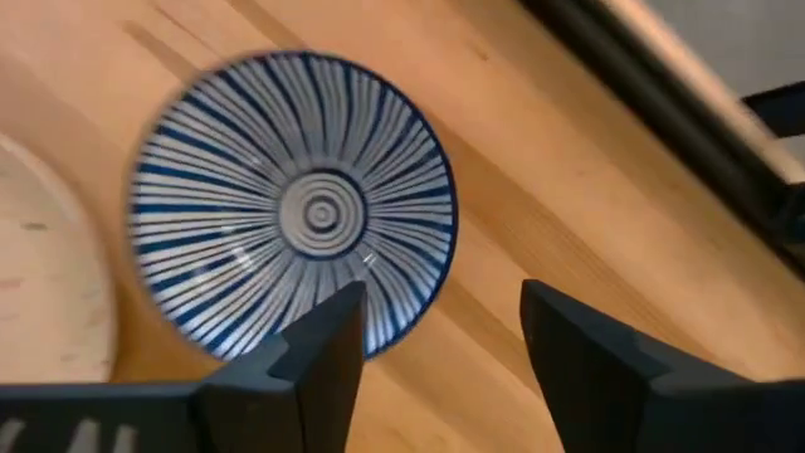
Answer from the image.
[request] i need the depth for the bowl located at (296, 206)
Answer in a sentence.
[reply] The z-distance from the camera to the bowl located at (296, 206) is 19.2 centimeters.
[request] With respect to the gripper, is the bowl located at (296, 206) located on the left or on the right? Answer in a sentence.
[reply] Horizontally, the bowl located at (296, 206) is offset from the gripper to the left.
